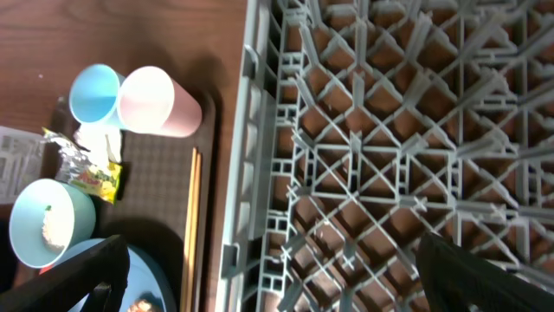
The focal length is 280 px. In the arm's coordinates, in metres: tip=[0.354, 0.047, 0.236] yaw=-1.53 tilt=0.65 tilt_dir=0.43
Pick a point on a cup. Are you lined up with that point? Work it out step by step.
Cup: at (158, 108)
Where the gripper would land if lowered straight down: (331, 218)
Error right in the image ≈ -0.211 m
Error up in the image ≈ 0.135 m
Image right, in the arm's axes = (cos(yaw), sin(yaw)) = (cos(-1.53), sin(-1.53)) = (0.041, -0.999)
Image up, in the arm's axes = (-sin(yaw), cos(yaw)) = (0.999, 0.041)
Move = error right * image right + error up * image up = -0.211 * (0.041, -0.999) + 0.135 * (0.999, 0.041) = (0.126, 0.216) m
Goal = tip + move = (0.354, 0.047) + (0.126, 0.216) = (0.480, 0.263) m
Distance to move = sqrt(0.126^2 + 0.216^2) = 0.250 m
Lined up (within 0.02 m)? 0.250 >= 0.02, so no
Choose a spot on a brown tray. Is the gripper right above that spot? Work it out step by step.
Brown tray: at (147, 216)
Where the gripper would land if lowered straight down: (331, 218)
Error right in the image ≈ -0.255 m
Error up in the image ≈ -0.004 m
Image right, in the arm's axes = (cos(yaw), sin(yaw)) = (cos(-1.53), sin(-1.53)) = (0.041, -0.999)
Image up, in the arm's axes = (-sin(yaw), cos(yaw)) = (0.999, 0.041)
Move = error right * image right + error up * image up = -0.255 * (0.041, -0.999) + (-0.004) * (0.999, 0.041) = (-0.014, 0.255) m
Goal = tip + move = (0.354, 0.047) + (-0.014, 0.255) = (0.340, 0.302) m
Distance to move = sqrt((-0.014)^2 + 0.255^2) = 0.255 m
Lined up (within 0.02 m)? 0.255 >= 0.02, so no
